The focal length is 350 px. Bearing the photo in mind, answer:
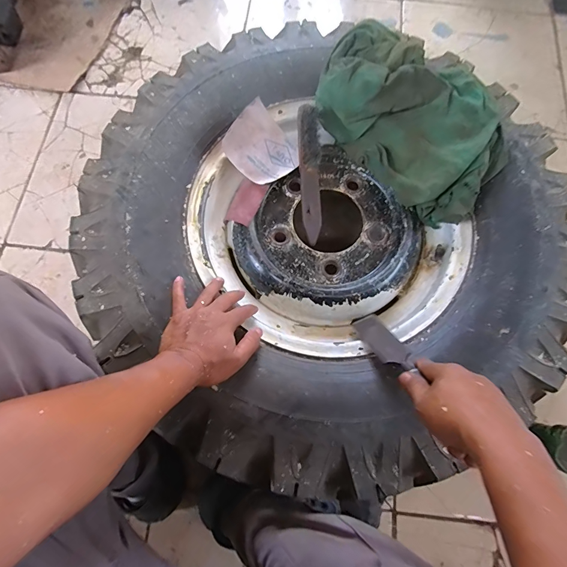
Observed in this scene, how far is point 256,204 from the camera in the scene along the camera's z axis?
55.8cm

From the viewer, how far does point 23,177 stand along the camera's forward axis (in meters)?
0.768

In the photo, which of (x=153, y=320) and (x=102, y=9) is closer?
(x=153, y=320)

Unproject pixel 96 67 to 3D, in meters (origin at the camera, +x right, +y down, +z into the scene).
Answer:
(-0.461, -0.532, 0.868)

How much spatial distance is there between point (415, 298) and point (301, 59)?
1.472 ft

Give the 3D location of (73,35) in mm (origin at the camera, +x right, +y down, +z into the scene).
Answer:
(-531, -628, 891)

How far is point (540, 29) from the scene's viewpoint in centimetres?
92.9

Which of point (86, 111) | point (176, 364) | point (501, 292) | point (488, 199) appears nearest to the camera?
point (176, 364)

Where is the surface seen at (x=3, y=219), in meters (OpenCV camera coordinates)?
(-0.583, -0.134, 0.736)

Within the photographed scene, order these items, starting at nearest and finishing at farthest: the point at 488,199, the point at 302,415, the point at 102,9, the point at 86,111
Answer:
the point at 302,415
the point at 488,199
the point at 86,111
the point at 102,9

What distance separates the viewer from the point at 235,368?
0.436 m

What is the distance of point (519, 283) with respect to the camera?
1.609 feet

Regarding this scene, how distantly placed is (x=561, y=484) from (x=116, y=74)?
108.5 centimetres

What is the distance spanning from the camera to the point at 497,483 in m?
0.243

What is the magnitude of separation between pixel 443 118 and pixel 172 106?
425mm

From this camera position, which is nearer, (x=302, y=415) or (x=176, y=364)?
(x=176, y=364)

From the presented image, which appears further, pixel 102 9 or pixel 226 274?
pixel 102 9

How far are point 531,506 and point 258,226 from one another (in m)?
0.461

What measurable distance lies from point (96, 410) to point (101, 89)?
2.852 ft

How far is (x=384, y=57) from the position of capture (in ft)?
1.815

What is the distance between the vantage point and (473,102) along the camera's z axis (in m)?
0.532

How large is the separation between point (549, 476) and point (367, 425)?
219mm

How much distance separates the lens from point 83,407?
0.838 feet
